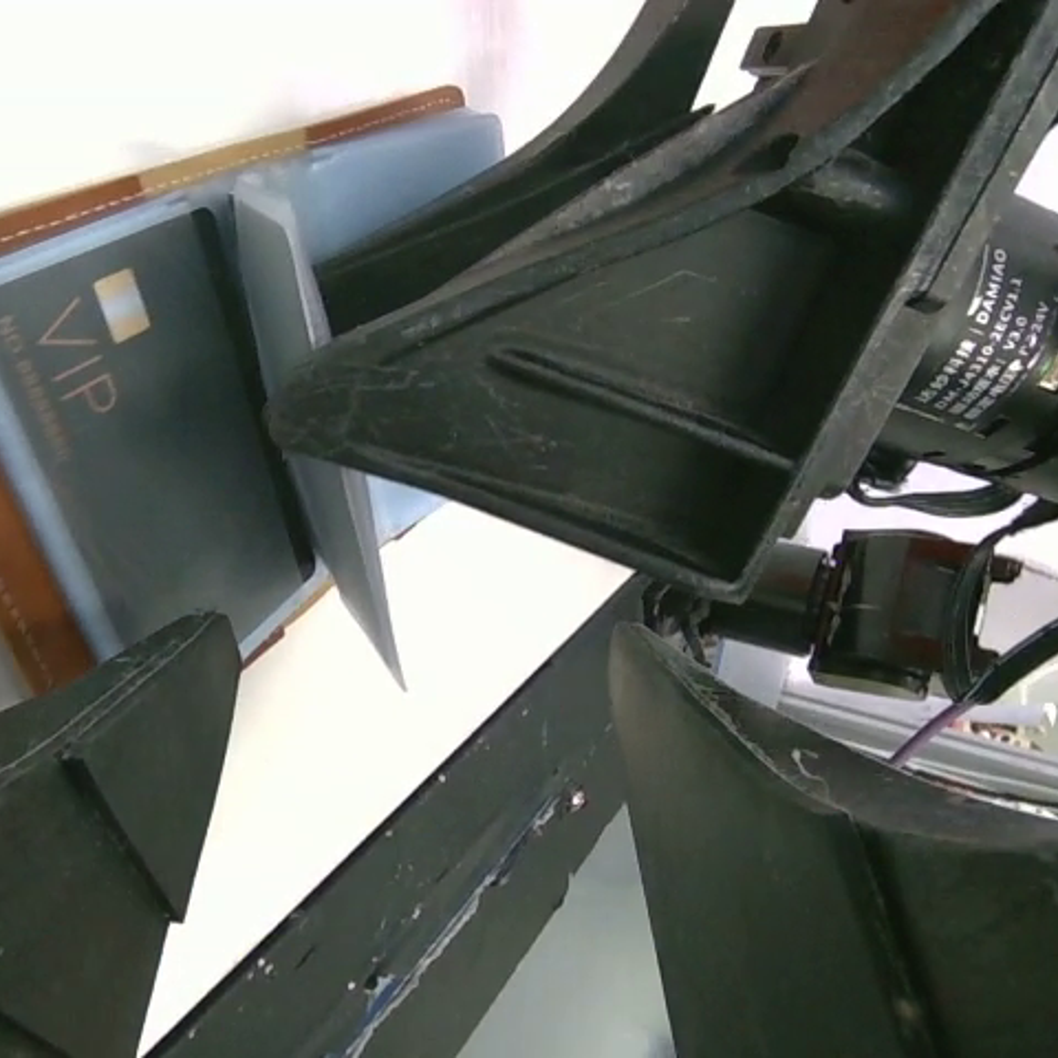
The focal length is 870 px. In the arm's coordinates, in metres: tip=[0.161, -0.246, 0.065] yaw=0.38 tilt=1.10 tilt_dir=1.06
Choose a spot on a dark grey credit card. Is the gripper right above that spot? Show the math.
Dark grey credit card: at (120, 353)
Going straight down, the gripper lands at: (202, 571)
Offset right in the picture ≈ -0.014 m
Offset up in the picture ≈ 0.045 m
Picture right, in the arm's axes = (cos(yaw), sin(yaw)) = (cos(0.38), sin(0.38)) = (0.929, 0.371)
Picture up, in the arm's axes = (-sin(yaw), cos(yaw)) = (-0.371, 0.929)
Move = offset right × picture right + offset up × picture up = -0.014 × (0.929, 0.371) + 0.045 × (-0.371, 0.929) = (-0.030, 0.037) m
Goal = tip + move = (0.161, -0.246) + (-0.030, 0.037) = (0.131, -0.209) m
Length of the move = √((-0.030)² + 0.037²) = 0.048 m
Lined up (within 0.02 m)? 0.048 ≥ 0.02, so no
